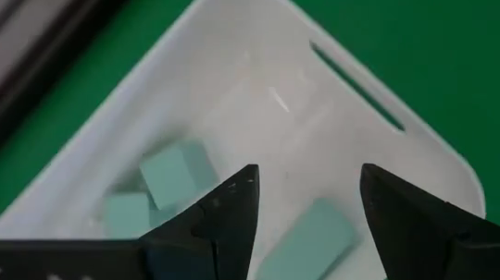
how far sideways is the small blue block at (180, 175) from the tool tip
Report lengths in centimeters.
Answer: Estimate: 7.1 cm left.
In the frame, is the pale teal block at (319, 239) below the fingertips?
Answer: Yep.
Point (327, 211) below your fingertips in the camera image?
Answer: Yep.
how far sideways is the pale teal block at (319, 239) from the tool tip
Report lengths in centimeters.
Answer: Estimate: 1.2 cm right.
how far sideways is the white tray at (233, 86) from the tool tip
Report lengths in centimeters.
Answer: Estimate: 4.3 cm left.
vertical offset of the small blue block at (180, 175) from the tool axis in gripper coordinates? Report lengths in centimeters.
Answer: Go 3.1 cm down.
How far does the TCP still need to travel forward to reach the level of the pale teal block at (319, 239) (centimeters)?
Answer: 5.0 cm ahead.
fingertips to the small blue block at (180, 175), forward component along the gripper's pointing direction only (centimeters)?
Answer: 6.2 cm from the fingertips.
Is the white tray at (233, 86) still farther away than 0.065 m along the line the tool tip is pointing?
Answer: Yep.
